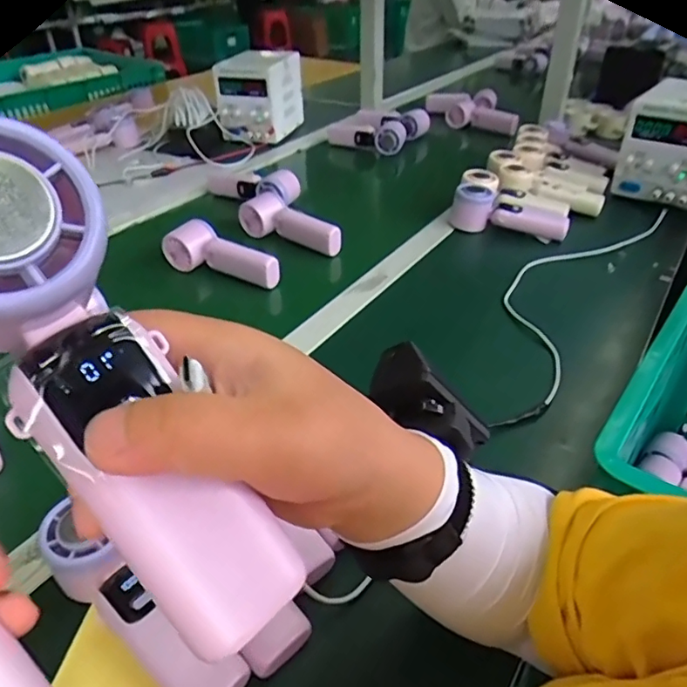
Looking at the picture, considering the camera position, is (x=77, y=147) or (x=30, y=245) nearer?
(x=30, y=245)

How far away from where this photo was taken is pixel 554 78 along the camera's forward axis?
4.342ft

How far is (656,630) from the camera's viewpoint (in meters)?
0.216

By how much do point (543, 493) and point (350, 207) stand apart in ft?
3.674

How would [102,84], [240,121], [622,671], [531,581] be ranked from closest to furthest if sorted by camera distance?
[622,671] → [531,581] → [240,121] → [102,84]

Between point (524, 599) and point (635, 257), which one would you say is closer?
point (524, 599)

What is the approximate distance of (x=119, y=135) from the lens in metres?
1.171

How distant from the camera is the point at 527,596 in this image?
0.922ft

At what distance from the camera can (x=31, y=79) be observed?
1.791m

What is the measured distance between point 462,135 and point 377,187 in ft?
0.904

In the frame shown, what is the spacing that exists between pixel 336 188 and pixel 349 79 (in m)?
0.332

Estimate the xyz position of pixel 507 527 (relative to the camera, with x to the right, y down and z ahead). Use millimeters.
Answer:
(83, 92, 277)

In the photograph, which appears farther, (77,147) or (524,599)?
(77,147)

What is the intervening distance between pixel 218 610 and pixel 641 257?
2.395ft

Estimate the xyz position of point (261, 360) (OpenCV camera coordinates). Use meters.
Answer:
(-0.026, 0.006, 0.178)

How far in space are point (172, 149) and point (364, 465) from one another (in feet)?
3.650

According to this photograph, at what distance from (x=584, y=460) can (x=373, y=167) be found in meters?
0.907

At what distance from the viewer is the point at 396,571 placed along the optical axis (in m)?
0.239

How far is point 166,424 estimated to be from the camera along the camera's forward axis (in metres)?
0.145

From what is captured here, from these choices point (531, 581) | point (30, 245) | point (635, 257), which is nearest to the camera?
point (30, 245)

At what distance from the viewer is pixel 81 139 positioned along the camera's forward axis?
1098 mm

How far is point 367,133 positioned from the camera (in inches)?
45.63

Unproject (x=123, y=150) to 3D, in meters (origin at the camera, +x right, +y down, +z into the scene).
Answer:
(-0.471, -0.413, 1.177)
